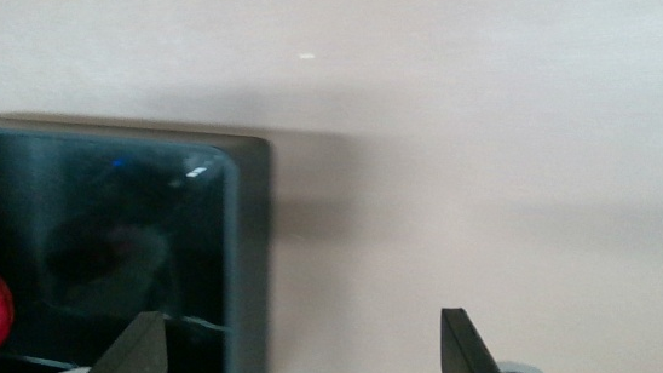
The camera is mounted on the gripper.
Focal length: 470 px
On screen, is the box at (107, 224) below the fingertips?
no
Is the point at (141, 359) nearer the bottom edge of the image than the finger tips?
yes
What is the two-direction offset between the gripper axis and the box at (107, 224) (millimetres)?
left 166, down 23
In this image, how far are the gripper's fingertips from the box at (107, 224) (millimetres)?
263
